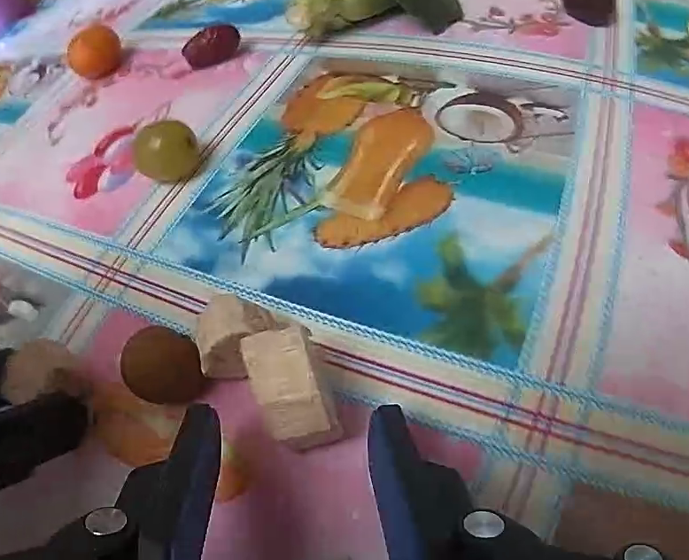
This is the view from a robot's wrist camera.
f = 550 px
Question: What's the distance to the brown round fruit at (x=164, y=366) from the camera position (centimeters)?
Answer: 13.0

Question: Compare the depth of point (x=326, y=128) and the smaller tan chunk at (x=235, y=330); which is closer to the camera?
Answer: smaller tan chunk at (x=235, y=330)

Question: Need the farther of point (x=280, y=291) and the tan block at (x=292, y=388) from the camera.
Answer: point (x=280, y=291)

